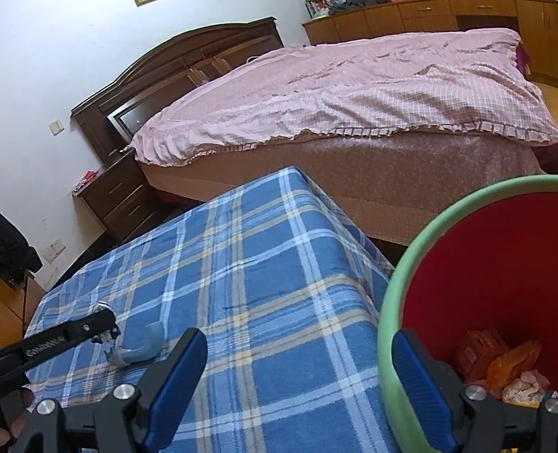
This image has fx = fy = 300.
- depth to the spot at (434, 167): 57 centimetres
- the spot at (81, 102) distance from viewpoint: 163 centimetres
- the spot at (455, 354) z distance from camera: 28 centimetres
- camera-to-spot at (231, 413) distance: 17 centimetres
